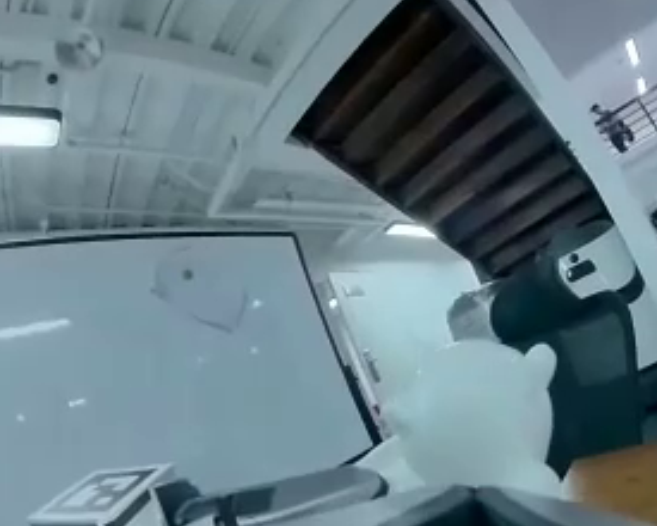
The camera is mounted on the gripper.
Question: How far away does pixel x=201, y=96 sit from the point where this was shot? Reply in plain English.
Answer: Roughly 231 cm.

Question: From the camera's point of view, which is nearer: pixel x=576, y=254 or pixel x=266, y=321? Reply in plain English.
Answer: Pixel x=266, y=321.

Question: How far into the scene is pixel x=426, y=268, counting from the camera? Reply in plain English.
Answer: About 468 cm.

